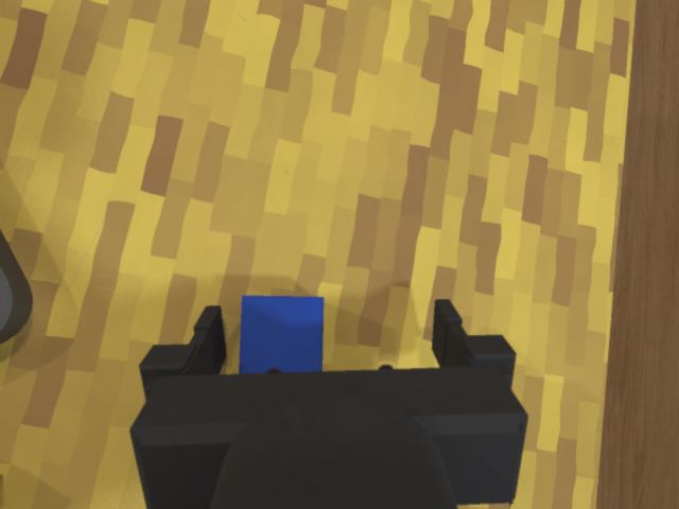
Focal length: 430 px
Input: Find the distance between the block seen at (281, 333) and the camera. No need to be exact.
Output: ~6 inches
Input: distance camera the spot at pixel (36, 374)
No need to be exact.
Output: ~7 inches
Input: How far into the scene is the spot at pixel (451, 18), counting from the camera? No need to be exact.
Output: ~9 inches
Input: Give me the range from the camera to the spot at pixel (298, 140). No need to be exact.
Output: ~8 inches
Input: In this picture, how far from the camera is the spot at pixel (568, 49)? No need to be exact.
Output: ~9 inches
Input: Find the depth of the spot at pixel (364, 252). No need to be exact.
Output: ~8 inches
